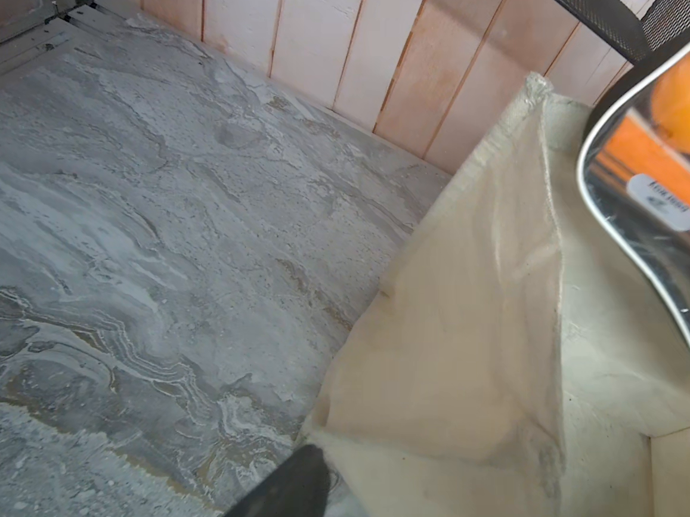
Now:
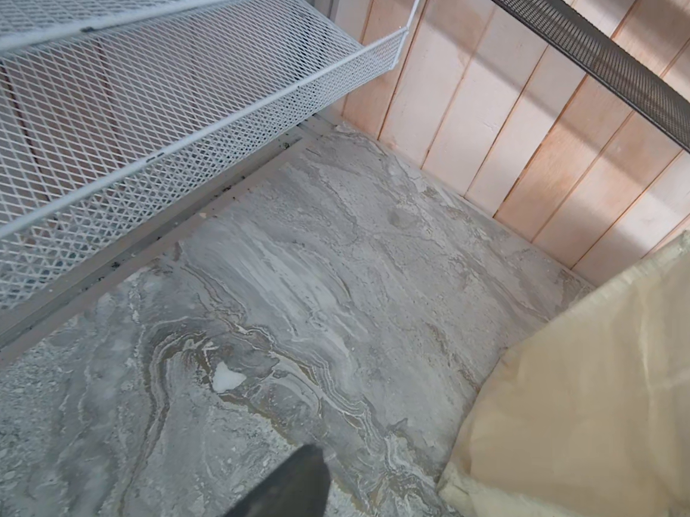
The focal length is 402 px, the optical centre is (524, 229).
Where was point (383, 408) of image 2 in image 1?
[214, 367]
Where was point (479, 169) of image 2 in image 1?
[343, 72]
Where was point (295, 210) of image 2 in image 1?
[59, 131]
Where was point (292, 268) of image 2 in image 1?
[57, 206]
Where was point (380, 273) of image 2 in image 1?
[205, 204]
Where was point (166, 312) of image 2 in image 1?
out of view
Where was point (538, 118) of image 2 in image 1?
out of view
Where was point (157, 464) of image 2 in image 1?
out of view
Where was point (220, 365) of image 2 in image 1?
out of view
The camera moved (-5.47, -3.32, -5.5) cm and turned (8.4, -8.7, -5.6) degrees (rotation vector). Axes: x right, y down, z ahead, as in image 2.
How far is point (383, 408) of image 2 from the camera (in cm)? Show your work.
In image 1: (214, 367)
Lens distortion: small, but non-square pixels can throw off triangulation
Depth ≈ 33.6 cm
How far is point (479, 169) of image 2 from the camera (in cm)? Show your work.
In image 1: (343, 72)
Lens distortion: small, but non-square pixels can throw off triangulation
Depth ≈ 53.5 cm
